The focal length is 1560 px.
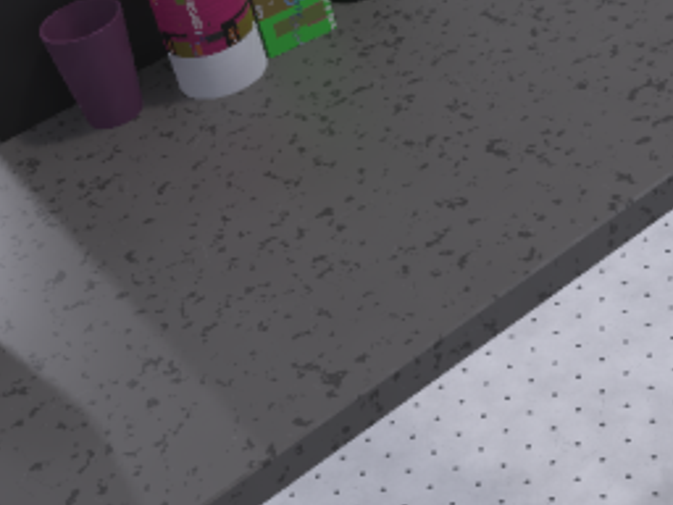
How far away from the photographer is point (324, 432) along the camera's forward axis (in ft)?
3.116

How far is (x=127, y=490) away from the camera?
0.936 meters

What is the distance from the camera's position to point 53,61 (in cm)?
129.7

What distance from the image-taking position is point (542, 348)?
89.46 inches

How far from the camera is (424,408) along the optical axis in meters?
2.230
